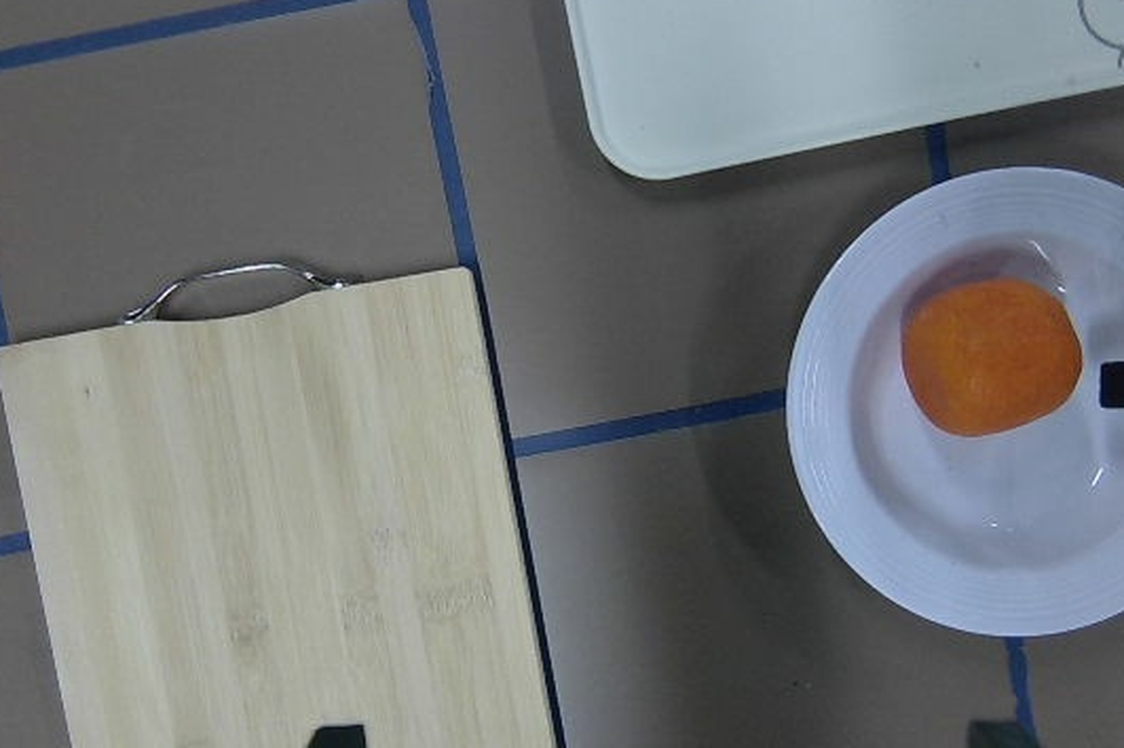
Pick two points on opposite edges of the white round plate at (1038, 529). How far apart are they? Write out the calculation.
Real span ≈ 22.2 cm
Edges: (1002, 169), (1033, 633)
Span in the image = sqrt((1033 - 1002)^2 + (633 - 169)^2) = 465 px
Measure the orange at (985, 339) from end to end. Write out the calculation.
Real span ≈ 6.7 cm
Edges: (967, 283), (1014, 426)
Span in the image = sqrt((1014 - 967)^2 + (426 - 283)^2) = 151 px
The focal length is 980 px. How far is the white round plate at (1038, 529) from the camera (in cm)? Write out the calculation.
Distance from the camera = focal length * real span / span in the image = 980 * 22.2 / 465 = 46.8 cm
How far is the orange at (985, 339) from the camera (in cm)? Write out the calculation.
Distance from the camera = focal length * real span / span in the image = 980 * 6.7 / 151 = 43.5 cm
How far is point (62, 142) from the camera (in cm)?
49.1
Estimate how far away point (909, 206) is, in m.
0.457
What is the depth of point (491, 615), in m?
0.493
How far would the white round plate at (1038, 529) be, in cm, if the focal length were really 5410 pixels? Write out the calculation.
Distance from the camera = focal length * real span / span in the image = 5410 * 22.2 / 465 = 258.3 cm
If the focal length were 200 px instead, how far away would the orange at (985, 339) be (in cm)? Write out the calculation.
Distance from the camera = focal length * real span / span in the image = 200 * 6.7 / 151 = 8.9 cm
